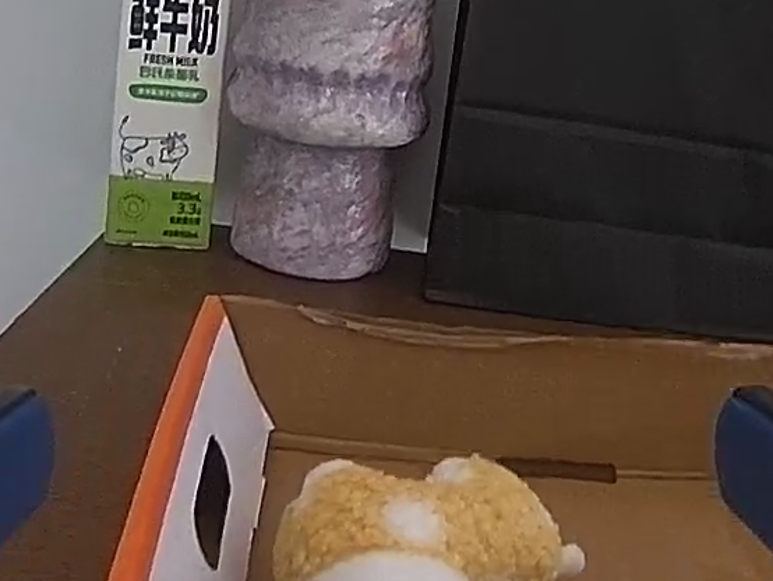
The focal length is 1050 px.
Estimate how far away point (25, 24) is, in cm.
77.2
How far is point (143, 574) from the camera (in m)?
0.252
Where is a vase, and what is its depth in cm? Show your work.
Location: (328, 64)
Endpoints: (227, 84), (425, 100)
Size in the image = sqrt((425 - 227)^2 + (100 - 84)^2) = 199 px
Real size: about 12.8 cm
Depth = focal length * real size / size in the image = 1050 * 12.8 / 199 = 67.5 cm
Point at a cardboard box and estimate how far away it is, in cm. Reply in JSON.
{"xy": [607, 423], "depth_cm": 46.0}
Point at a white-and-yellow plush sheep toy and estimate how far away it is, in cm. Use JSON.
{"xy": [391, 569], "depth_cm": 29.7}
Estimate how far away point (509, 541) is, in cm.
33.3
